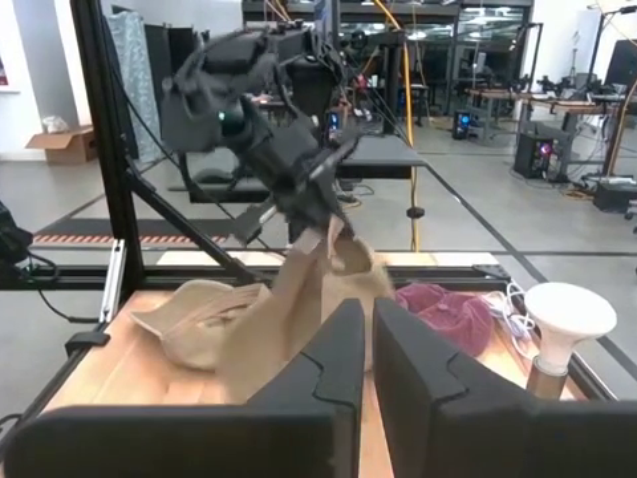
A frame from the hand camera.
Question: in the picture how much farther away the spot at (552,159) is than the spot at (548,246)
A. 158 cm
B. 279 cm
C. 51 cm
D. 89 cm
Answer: A. 158 cm

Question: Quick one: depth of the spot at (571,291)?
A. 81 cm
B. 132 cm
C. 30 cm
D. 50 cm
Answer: D. 50 cm

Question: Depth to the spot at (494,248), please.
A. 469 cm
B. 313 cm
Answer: B. 313 cm

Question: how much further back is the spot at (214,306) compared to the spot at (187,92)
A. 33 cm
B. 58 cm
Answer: A. 33 cm

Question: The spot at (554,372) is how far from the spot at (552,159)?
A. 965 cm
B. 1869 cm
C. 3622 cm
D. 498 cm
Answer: D. 498 cm

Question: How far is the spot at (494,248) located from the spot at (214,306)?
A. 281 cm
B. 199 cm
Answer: A. 281 cm

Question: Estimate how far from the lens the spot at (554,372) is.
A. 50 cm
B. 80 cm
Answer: A. 50 cm

